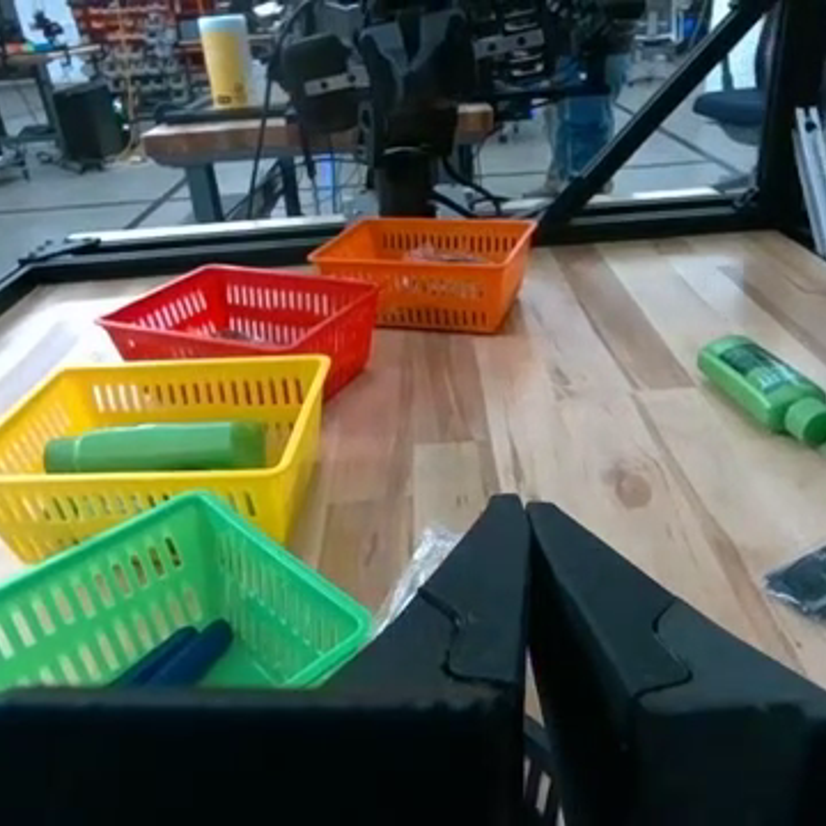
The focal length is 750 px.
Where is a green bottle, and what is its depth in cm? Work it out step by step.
Pixel: (758, 379)
Endpoints: (748, 415), (786, 362)
Apparent span = sqrt((786 - 748)^2 + (415 - 362)^2) = 65 px
True span: about 4.4 cm
Distance = focal length * true span / apparent span = 750 * 4.4 / 65 = 50.8 cm
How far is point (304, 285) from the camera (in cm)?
62.0
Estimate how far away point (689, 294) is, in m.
0.694
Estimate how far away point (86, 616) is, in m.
0.310
